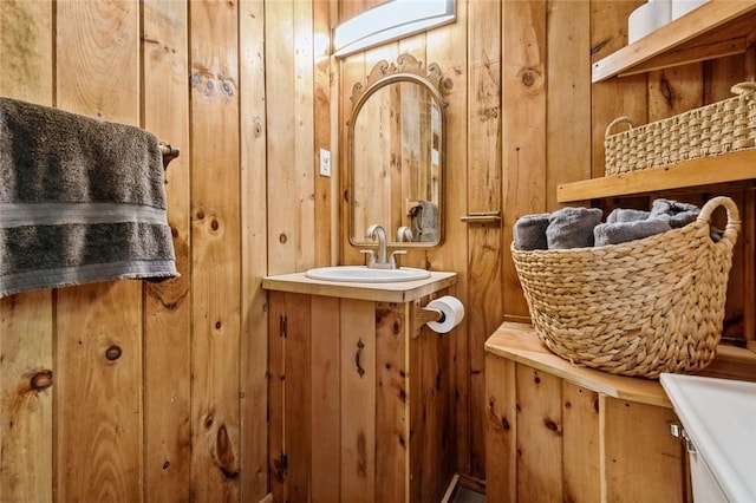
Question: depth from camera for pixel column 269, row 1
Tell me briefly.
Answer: 53 in from the camera.

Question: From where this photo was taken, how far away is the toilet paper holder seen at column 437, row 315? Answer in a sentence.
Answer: I'd say 45 in.

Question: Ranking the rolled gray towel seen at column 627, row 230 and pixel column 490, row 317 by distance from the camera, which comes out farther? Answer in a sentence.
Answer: It's pixel column 490, row 317.

